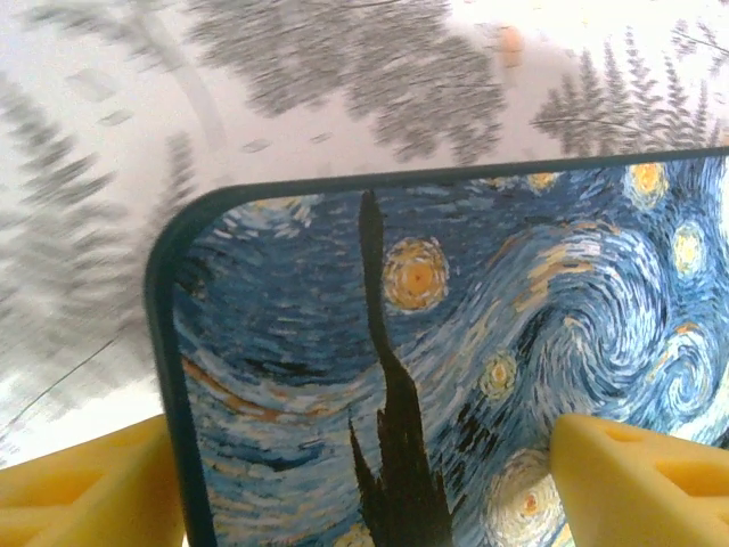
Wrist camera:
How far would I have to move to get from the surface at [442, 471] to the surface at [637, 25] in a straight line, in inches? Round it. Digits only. 10
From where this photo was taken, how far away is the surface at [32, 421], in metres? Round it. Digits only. 0.11
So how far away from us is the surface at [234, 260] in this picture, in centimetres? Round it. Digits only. 6
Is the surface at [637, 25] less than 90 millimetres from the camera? No.
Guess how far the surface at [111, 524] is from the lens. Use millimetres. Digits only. 65
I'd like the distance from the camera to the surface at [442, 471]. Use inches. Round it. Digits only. 3
